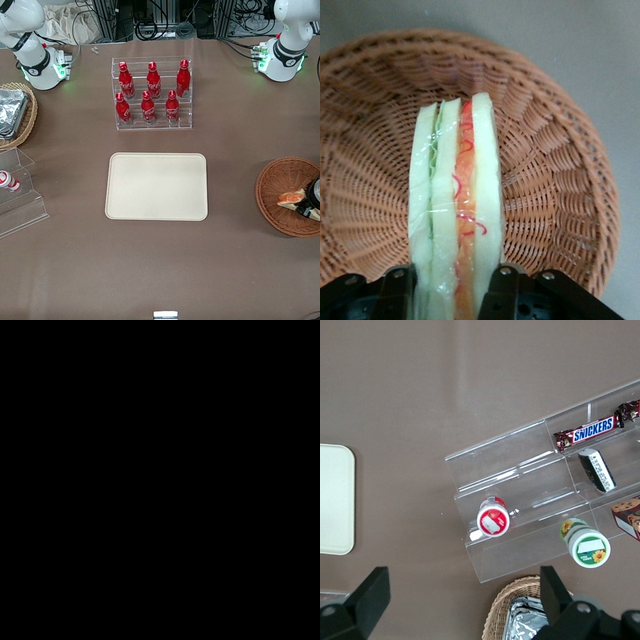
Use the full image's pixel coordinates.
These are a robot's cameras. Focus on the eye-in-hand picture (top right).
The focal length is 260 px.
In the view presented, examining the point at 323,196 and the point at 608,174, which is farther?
the point at 323,196

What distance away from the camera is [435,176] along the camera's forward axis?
0.13 metres

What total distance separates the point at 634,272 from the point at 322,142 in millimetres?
320

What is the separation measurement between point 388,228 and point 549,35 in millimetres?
228

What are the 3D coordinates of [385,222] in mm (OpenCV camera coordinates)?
(-90, 60, 248)

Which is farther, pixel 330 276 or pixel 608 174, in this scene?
pixel 330 276

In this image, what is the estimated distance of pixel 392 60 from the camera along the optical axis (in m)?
0.19

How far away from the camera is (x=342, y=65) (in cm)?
18.2

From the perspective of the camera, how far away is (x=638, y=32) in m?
0.21

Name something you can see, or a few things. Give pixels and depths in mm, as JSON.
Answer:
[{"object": "sandwich", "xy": [454, 213], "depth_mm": 121}, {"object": "basket", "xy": [557, 173], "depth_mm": 218}]

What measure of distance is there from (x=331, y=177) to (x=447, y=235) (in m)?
0.18

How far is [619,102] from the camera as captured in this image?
223 mm

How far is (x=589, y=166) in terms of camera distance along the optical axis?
176 millimetres

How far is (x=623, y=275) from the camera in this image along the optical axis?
0.825 feet

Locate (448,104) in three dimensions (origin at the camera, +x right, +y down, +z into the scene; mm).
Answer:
(-19, -35, 163)

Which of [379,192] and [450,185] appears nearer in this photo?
[450,185]

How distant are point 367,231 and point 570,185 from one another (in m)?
0.19

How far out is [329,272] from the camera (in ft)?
0.83
